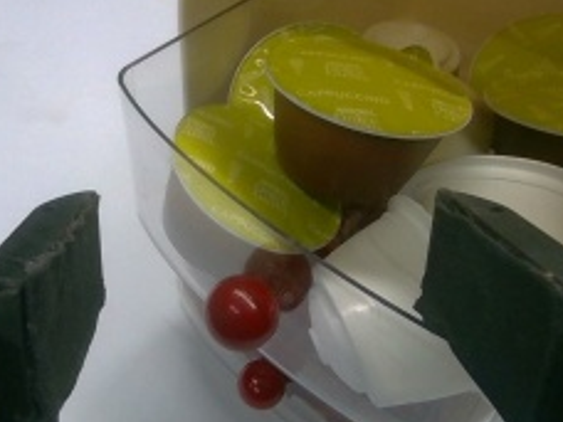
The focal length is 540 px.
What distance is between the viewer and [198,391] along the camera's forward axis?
0.812 feet

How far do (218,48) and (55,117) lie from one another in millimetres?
230

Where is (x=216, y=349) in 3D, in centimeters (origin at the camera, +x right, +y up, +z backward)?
(-3.2, -6.7, -26.0)

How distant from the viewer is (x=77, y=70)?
1.257 ft

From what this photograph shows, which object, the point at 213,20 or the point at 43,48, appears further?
the point at 43,48

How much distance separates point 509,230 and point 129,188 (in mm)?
265

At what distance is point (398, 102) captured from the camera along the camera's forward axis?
16.3 centimetres

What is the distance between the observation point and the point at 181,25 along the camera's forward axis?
0.15 meters

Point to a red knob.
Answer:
(243, 309)

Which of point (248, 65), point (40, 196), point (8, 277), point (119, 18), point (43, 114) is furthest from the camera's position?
point (119, 18)

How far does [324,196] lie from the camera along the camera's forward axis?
0.545 ft

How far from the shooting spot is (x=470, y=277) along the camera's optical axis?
89 mm

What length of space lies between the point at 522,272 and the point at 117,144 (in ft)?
0.99

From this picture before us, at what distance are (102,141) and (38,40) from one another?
5.17 inches

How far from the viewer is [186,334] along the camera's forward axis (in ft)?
0.87

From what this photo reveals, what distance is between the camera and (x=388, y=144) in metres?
0.15

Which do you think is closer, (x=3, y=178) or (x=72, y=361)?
(x=72, y=361)

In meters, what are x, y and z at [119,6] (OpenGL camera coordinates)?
(-0.140, 0.178, -0.446)
